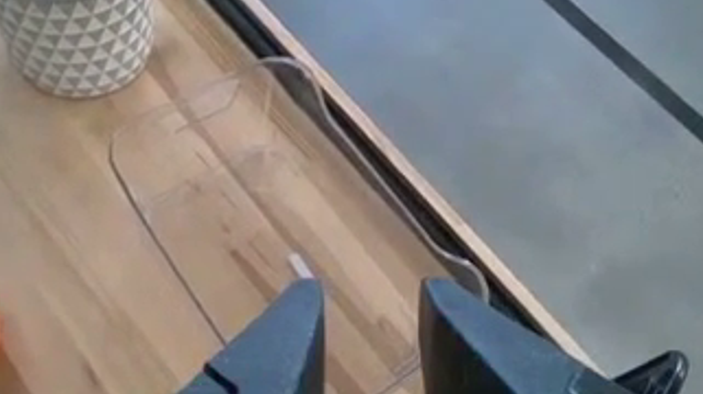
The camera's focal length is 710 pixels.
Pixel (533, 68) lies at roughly 1.92 metres from the camera.
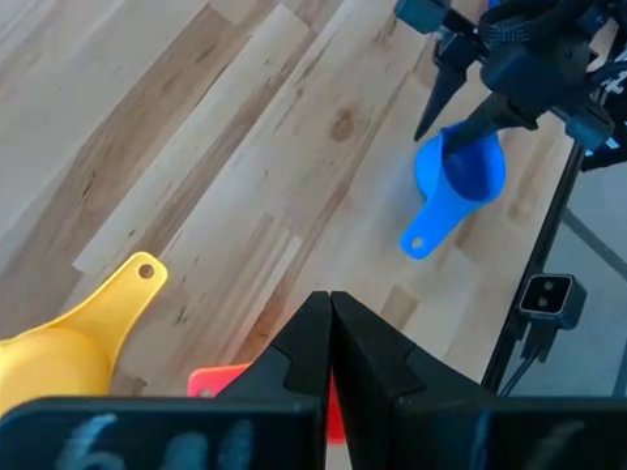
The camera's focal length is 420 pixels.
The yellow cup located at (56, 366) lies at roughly 0.23 metres from the camera.
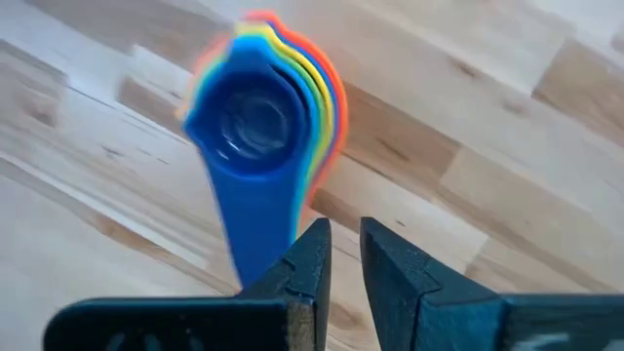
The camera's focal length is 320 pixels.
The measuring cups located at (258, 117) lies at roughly 0.16 metres from the camera.
